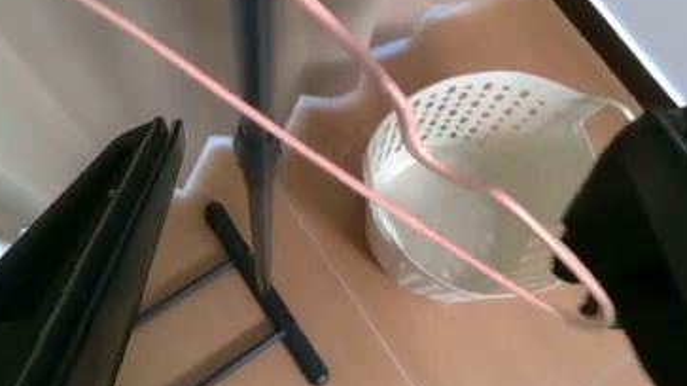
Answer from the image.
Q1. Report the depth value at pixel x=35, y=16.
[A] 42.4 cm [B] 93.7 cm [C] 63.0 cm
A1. C

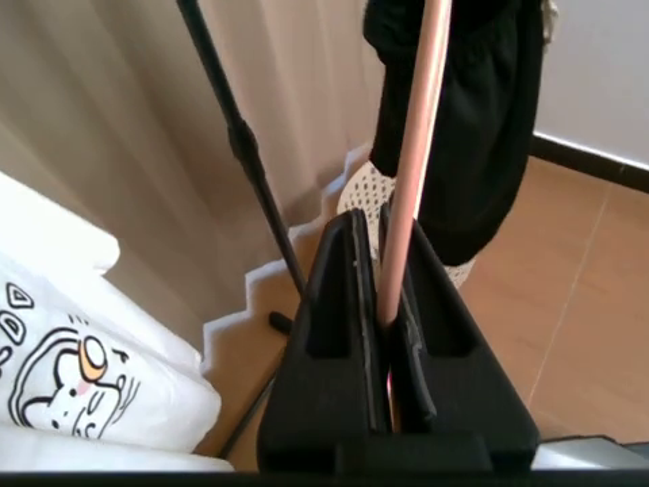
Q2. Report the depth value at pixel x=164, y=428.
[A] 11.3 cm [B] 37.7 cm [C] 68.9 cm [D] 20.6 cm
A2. C

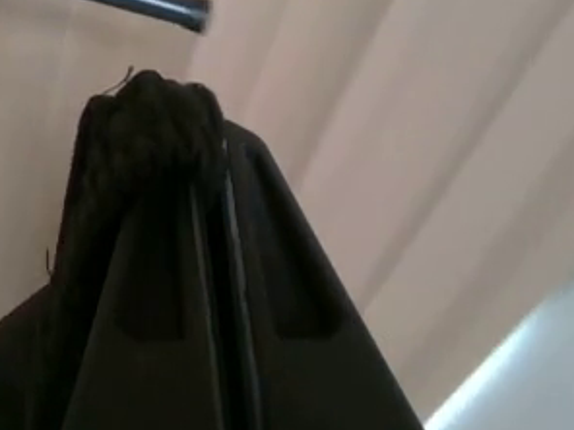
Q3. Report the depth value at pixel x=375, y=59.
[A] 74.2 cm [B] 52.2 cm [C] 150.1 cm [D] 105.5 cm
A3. A

